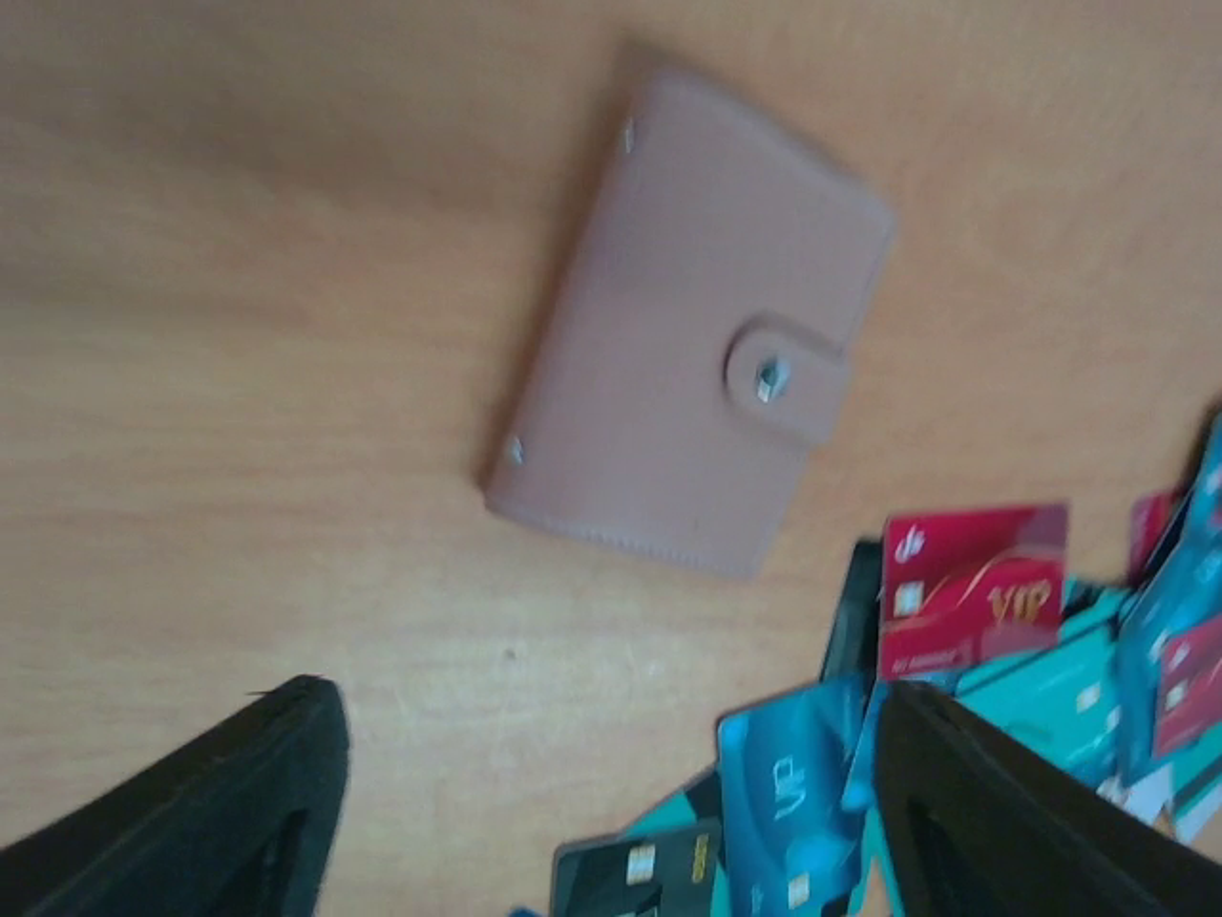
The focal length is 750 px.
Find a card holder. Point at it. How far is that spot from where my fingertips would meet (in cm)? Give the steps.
Where the fingertips would meet: at (609, 717), depth ≈ 9.5 cm
Card holder: at (690, 377), depth ≈ 17.7 cm
Ahead = object depth - fingertip depth = 17.7 - 9.5 = 8.2 cm
Right of the fingertips ≈ 1.9 cm
Down from the fingertips ≈ -5.2 cm
Straight-line distance = √(ahead² + right² + down²) = √(8.2² + 1.9² + (-5.2)²) = 9.9 cm
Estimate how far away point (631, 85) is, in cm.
17.4
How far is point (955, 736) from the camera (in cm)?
7.7
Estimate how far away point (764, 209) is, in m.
0.177
